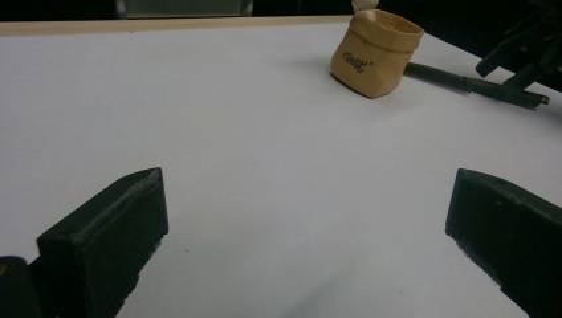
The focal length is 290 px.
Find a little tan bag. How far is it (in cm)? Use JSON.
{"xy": [379, 43], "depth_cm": 29.6}
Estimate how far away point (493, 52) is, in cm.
43.5
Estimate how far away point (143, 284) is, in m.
0.140
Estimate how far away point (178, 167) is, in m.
0.201
